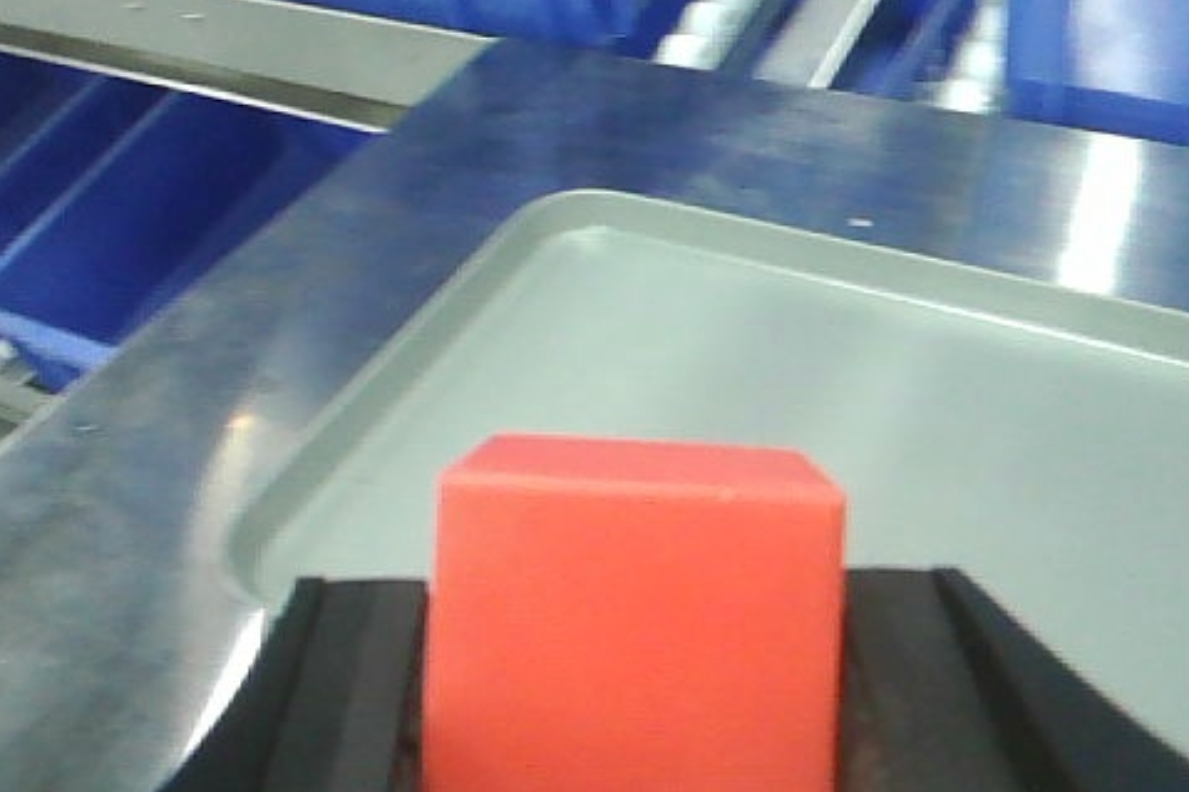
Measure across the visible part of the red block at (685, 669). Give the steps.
Actual size ≈ 3.4 cm
Edge pixels: (426, 656), (840, 677)
Size in the image = √((840 - 426)² + (677 - 656)²) = 415 px
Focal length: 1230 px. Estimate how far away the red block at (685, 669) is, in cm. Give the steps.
Distance = focal length × actual size / size in the image = 1230 × 3.4 / 415 = 10.1 cm
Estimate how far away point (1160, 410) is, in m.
0.423
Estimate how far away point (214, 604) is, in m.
0.412
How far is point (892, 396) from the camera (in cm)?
44.6
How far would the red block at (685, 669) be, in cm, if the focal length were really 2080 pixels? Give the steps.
Distance = focal length × actual size / size in the image = 2080 × 3.4 / 415 = 17.0 cm
